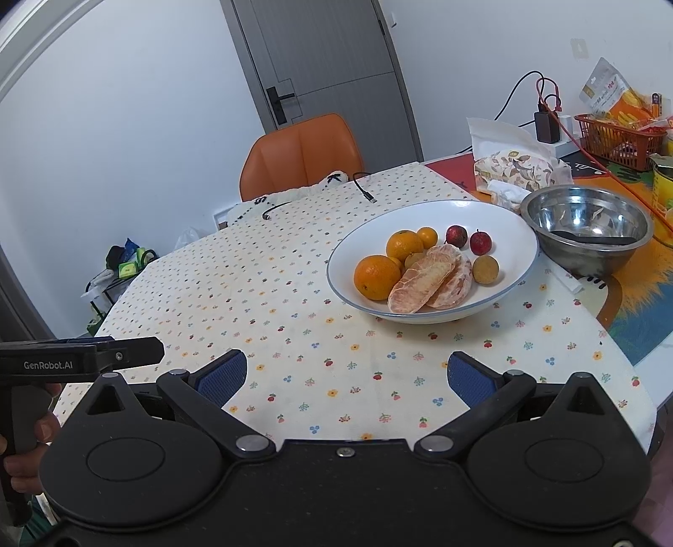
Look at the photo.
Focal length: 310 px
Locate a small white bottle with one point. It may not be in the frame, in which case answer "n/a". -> n/a
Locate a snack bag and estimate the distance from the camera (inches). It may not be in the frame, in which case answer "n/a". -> 513,168, 14.6 inches
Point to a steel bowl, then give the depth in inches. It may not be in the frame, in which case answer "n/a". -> 586,233, 10.6 inches
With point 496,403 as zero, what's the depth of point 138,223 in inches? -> 65.9 inches
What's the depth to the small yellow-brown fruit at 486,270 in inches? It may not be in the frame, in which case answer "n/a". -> 10.1 inches
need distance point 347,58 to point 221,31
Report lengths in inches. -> 30.5 inches
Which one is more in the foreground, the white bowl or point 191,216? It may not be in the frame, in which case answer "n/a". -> the white bowl
